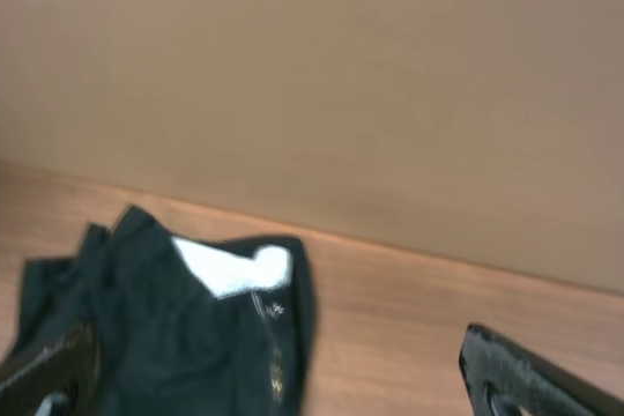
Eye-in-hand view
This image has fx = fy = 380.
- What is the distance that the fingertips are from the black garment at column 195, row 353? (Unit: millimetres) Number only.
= 277
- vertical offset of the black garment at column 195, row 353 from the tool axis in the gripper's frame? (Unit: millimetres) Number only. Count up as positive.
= -197
